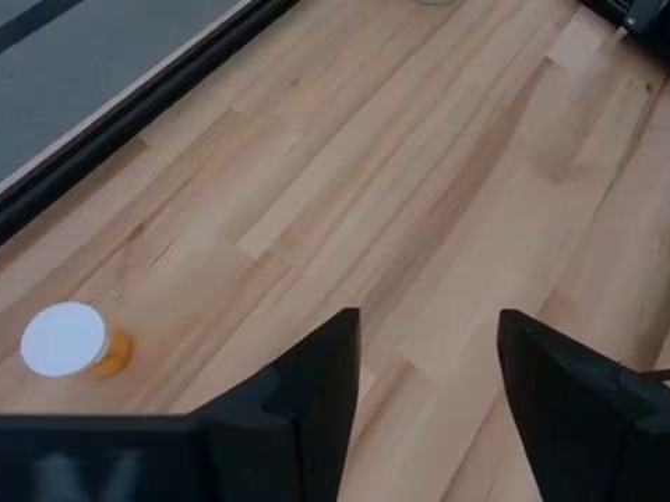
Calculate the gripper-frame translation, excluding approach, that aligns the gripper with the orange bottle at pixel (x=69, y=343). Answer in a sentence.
The alignment correction needed for the orange bottle at pixel (x=69, y=343) in the end effector's frame is 20.9 centimeters left and 8.8 centimeters down.
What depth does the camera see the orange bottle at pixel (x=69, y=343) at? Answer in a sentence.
The distance between the lens and the orange bottle at pixel (x=69, y=343) is 27.3 centimeters.
